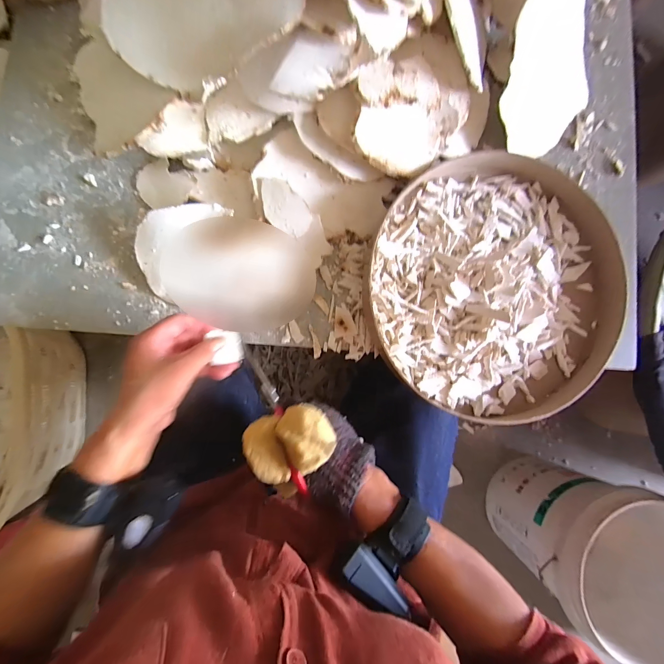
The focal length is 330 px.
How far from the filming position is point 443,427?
0.436 m

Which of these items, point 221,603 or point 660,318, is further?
point 660,318

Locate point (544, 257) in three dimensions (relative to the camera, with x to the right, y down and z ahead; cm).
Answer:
(25.9, -9.0, 40.2)

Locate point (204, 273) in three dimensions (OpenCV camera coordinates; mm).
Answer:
(-145, -66, 372)

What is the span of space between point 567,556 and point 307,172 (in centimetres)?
76.0

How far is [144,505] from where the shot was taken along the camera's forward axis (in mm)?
269

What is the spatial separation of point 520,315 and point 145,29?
471 mm

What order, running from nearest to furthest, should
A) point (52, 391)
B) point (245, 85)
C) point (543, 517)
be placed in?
1. point (245, 85)
2. point (543, 517)
3. point (52, 391)

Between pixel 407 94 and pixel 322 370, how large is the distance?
0.444m

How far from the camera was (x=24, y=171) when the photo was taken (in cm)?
38.6

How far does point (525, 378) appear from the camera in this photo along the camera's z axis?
398 millimetres

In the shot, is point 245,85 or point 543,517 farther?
point 543,517

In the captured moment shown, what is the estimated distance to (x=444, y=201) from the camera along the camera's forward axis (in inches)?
15.56

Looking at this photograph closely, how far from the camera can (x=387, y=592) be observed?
0.281m

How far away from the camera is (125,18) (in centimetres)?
28.6

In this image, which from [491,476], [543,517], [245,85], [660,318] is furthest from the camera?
[491,476]

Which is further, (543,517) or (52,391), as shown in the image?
(52,391)

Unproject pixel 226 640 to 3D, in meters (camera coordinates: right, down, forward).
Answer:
(-0.060, 0.173, 0.185)

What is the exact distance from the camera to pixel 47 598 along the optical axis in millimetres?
240

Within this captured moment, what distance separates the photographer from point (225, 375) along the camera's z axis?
349 mm

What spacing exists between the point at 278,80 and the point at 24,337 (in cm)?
70.5

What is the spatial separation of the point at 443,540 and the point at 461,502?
2.250 feet

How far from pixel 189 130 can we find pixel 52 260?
0.222 metres
